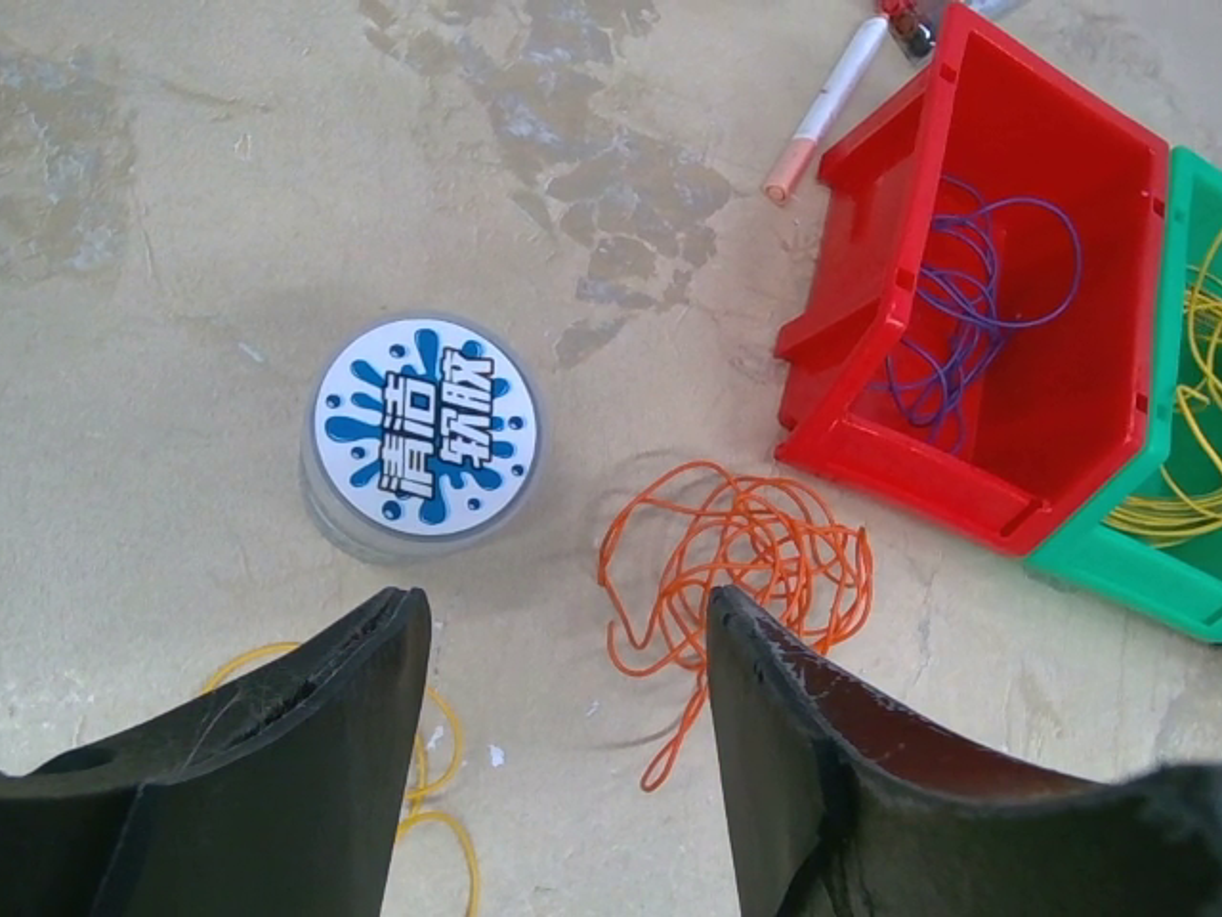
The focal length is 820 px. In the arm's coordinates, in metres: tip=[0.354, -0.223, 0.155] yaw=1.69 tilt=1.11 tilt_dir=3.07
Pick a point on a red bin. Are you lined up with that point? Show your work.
Red bin: pixel (991, 123)
Where the gripper would land if it went straight down: (434, 633)
Error right in the picture ≈ 0.210 m
Error up in the picture ≈ 0.212 m
Picture right, in the arm's axes = (cos(yaw), sin(yaw)) = (cos(1.69), sin(1.69)) = (-0.119, 0.993)
Picture up, in the arm's axes = (-sin(yaw), cos(yaw)) = (-0.993, -0.119)
Move = error right · picture right + error up · picture up = 0.210 · (-0.119, 0.993) + 0.212 · (-0.993, -0.119) = (-0.236, 0.183) m
New position = tip + move = (0.354, -0.223) + (-0.236, 0.183) = (0.118, -0.040) m
Length of the move = √((-0.236)² + 0.183²) = 0.299 m
Lined up (within 0.02 m)? 0.299 ≥ 0.02, so no
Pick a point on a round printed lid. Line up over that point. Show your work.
Round printed lid: pixel (424, 400)
Where the gripper would land if it went straight down: (434, 633)
Error right in the picture ≈ -0.017 m
Error up in the picture ≈ 0.058 m
Picture right, in the arm's axes = (cos(yaw), sin(yaw)) = (cos(1.69), sin(1.69)) = (-0.119, 0.993)
Picture up, in the arm's axes = (-sin(yaw), cos(yaw)) = (-0.993, -0.119)
Move = error right · picture right + error up · picture up = -0.017 · (-0.119, 0.993) + 0.058 · (-0.993, -0.119) = (-0.056, -0.024) m
New position = tip + move = (0.354, -0.223) + (-0.056, -0.024) = (0.298, -0.247) m
Length of the move = √((-0.056)² + (-0.024)²) = 0.061 m
Lined up already (within 0.02 m)? 0.061 ≥ 0.02, so no
